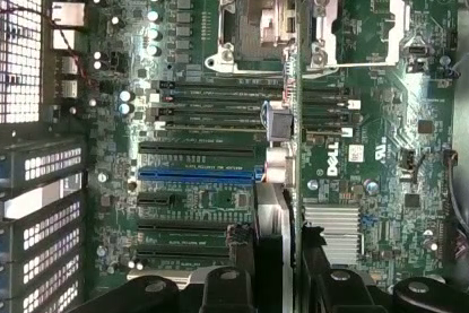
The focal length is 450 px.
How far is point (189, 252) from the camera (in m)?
0.349
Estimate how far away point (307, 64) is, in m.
0.345
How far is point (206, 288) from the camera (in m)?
0.103
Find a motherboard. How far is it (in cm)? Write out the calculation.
Position in the image: (183, 86)
Edges: (74, 102), (452, 106)
Apparent size = sqrt((452 - 74)^2 + (106 - 102)^2) = 378 px
Actual size ≈ 29.4 cm
Distance = focal length * actual size / apparent size = 450 * 29.4 / 378 = 35.0 cm
